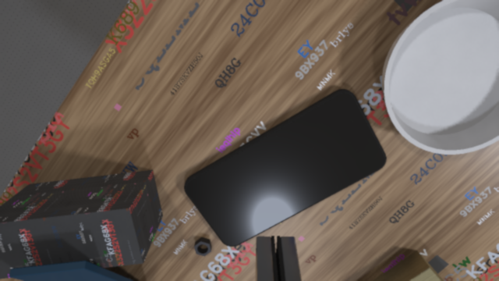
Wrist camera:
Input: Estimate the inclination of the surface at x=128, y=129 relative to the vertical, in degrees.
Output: 90
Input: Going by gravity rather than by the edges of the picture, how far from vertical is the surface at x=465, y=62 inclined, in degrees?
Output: 90
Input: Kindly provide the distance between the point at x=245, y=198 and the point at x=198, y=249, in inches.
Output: 2.5
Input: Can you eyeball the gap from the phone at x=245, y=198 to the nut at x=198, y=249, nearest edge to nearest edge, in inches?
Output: 0.4
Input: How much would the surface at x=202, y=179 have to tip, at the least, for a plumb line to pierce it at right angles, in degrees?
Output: 2
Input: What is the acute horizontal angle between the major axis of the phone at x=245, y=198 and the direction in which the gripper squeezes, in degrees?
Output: 32
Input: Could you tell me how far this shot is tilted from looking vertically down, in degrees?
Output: 19
